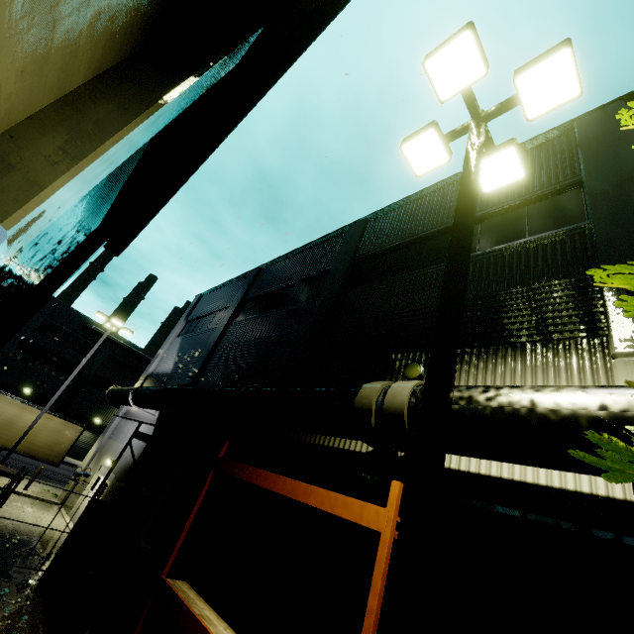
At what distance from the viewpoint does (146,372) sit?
21453 millimetres

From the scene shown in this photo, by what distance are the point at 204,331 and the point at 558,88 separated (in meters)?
18.5

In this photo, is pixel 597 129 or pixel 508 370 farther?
pixel 597 129

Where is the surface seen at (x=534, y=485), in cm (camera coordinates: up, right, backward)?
(-252, 324, -473)

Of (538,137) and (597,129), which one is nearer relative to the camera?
(597,129)

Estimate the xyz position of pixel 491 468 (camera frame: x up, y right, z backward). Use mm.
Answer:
(-2487, 2878, -5219)

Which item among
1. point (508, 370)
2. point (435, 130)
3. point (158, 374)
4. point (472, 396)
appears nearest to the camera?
point (472, 396)

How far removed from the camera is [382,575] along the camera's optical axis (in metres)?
3.59

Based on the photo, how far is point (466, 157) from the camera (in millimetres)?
4430

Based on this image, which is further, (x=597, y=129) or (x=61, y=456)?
(x=61, y=456)

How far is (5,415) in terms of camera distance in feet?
64.8

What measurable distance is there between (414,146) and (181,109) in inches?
149

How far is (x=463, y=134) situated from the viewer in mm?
5168

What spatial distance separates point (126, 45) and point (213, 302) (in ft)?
63.9

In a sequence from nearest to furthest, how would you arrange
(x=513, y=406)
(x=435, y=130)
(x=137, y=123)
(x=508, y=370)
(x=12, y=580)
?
(x=137, y=123), (x=513, y=406), (x=435, y=130), (x=508, y=370), (x=12, y=580)

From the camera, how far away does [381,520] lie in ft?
12.9

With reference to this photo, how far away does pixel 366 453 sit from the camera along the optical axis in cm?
693

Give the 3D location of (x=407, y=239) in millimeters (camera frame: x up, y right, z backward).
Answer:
(2672, 3114, -10891)

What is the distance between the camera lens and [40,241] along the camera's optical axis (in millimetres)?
6270

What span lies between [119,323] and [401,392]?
20533mm

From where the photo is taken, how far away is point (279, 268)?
1730 centimetres

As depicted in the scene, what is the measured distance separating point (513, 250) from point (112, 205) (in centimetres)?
1198

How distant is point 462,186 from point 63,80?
426cm
